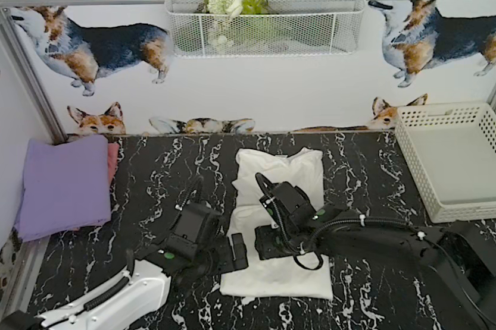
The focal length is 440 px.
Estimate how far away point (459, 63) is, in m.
1.118
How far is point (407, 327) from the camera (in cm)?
89.5
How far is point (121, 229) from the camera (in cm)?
105.0
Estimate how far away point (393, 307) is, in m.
0.921
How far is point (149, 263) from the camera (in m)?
0.622
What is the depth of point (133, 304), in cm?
55.2
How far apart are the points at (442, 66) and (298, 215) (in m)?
0.641
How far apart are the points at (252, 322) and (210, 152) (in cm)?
48.3
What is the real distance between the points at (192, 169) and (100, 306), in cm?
67.5
